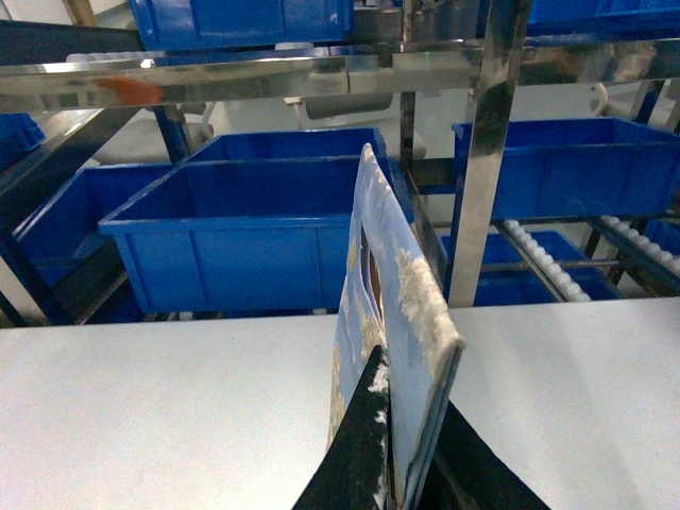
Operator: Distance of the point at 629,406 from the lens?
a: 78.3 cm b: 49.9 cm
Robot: b
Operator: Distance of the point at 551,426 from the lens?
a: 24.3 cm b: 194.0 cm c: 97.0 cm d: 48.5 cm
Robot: d
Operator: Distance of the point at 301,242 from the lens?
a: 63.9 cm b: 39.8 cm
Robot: a
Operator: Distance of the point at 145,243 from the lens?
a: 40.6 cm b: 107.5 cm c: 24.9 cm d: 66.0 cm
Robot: d
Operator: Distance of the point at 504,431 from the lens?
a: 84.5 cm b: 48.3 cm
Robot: b
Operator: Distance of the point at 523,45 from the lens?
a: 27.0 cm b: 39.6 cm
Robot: b
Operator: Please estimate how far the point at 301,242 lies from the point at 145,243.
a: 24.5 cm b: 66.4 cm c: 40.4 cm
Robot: a
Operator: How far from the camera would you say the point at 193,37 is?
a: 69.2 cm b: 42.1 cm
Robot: a
